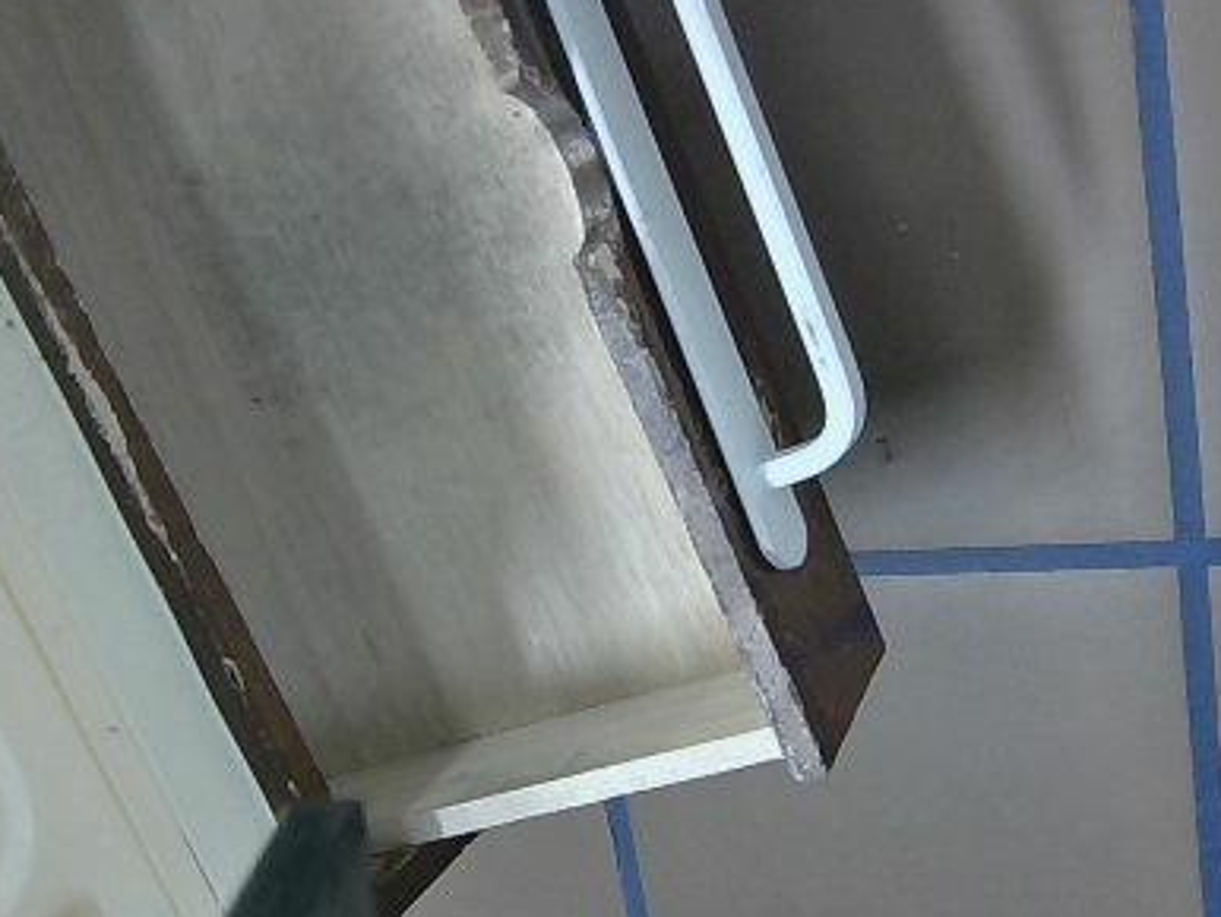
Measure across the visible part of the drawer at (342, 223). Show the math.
True span ≈ 14.9 cm
Edge pixels: (58, 379), (575, 97)
Span in pixels = sqrt((575 - 58)^2 + (379 - 97)^2) = 589 px
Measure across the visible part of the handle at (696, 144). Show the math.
True span ≈ 3.6 cm
Edge pixels: (614, 176), (759, 120)
Span in pixels = sqrt((759 - 614)^2 + (176 - 120)^2) = 155 px
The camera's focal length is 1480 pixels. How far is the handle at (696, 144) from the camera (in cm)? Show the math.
Distance from the camera = focal length * true span / span in pixels = 1480 * 3.6 / 155 = 34.4 cm
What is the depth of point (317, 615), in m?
0.472
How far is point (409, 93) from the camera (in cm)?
40.8
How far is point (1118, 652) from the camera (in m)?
0.520
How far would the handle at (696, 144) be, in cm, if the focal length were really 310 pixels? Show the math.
Distance from the camera = focal length * true span / span in pixels = 310 * 3.6 / 155 = 7.2 cm
